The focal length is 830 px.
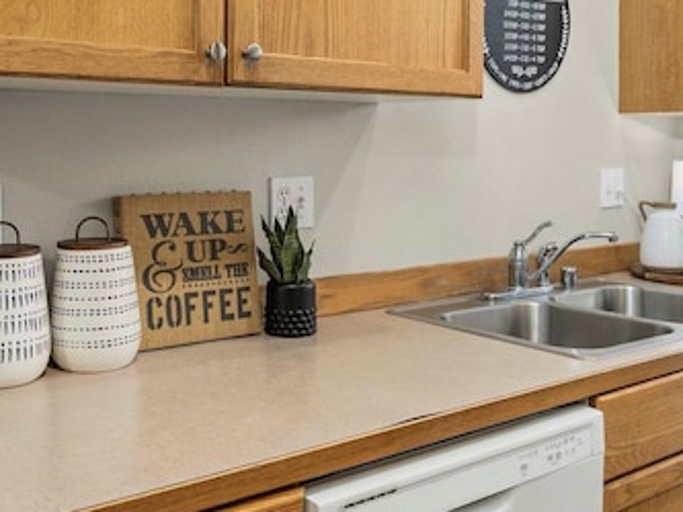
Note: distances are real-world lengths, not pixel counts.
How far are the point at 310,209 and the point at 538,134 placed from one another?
84 cm

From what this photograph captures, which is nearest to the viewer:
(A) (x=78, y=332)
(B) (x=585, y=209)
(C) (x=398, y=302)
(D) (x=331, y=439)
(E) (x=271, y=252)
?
(D) (x=331, y=439)

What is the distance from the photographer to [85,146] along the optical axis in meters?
1.52

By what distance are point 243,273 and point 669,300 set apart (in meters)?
1.25

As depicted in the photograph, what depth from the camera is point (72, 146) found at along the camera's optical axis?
150cm

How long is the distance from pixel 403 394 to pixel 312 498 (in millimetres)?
284

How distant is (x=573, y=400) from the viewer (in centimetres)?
143

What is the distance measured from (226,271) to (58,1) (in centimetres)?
68

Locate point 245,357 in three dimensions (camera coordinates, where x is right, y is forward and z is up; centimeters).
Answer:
(-18, 152, -18)

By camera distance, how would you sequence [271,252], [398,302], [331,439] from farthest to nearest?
[398,302]
[271,252]
[331,439]

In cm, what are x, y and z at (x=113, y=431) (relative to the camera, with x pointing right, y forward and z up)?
(-31, 113, -23)

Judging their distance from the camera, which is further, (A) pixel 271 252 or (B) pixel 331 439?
(A) pixel 271 252

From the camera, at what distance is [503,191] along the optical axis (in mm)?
2293

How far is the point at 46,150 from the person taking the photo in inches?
58.0

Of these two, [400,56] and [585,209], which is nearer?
[400,56]

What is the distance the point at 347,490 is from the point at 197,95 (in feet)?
2.77

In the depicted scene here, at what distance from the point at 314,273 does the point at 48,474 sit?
97 cm

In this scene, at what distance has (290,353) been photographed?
1559mm

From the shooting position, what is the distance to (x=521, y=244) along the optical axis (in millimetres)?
2212

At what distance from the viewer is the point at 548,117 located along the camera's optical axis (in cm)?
240

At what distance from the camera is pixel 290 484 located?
3.50 ft

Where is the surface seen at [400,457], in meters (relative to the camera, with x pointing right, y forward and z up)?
(0.08, 1.21, -0.29)

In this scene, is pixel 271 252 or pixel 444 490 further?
pixel 271 252
